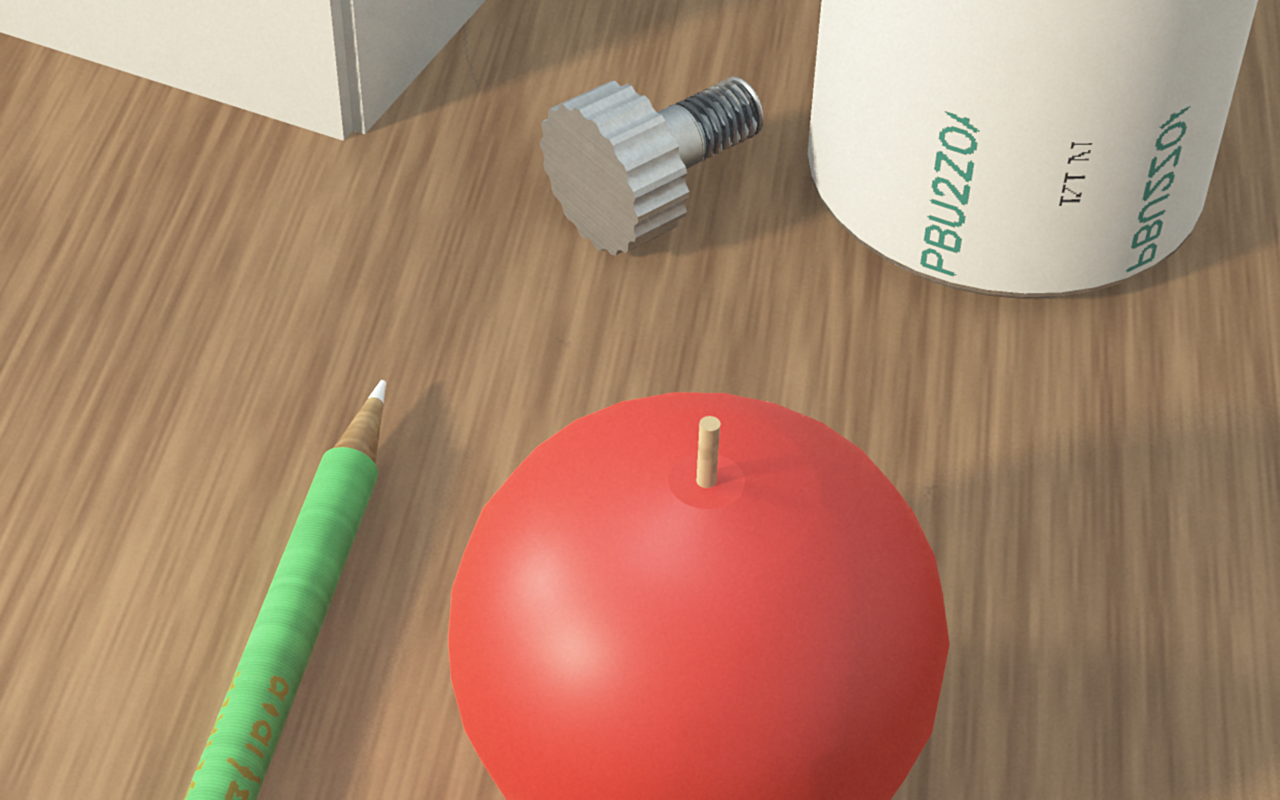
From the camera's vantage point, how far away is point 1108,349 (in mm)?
375

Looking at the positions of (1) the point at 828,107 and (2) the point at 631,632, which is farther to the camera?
(1) the point at 828,107

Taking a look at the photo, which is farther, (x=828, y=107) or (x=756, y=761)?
(x=828, y=107)

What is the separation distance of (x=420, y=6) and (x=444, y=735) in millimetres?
164

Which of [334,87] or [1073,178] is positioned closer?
[1073,178]

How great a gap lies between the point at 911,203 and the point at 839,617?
0.13m

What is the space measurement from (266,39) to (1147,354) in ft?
0.56

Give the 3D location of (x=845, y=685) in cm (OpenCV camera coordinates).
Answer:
(2.5, 3.5, 26.1)

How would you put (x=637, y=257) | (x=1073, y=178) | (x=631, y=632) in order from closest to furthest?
(x=631, y=632) → (x=1073, y=178) → (x=637, y=257)

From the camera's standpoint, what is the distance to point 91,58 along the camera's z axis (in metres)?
0.43

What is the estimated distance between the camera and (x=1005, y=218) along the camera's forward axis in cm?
36.6

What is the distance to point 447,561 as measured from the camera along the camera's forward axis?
0.34m

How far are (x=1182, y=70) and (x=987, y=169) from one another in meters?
0.04

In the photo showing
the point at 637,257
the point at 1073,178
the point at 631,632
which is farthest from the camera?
the point at 637,257

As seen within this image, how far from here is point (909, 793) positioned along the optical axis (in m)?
0.31

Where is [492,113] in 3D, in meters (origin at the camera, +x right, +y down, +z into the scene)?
(-0.029, -0.056, 0.419)

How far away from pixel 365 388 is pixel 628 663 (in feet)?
0.40

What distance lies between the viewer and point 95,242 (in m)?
0.39

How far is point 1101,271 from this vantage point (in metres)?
0.38

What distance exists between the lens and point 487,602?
271 mm

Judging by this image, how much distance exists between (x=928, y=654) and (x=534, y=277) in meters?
0.14

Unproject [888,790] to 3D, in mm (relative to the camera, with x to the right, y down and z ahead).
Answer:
(32, 50, 276)

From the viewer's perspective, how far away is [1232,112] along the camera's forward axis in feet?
1.39
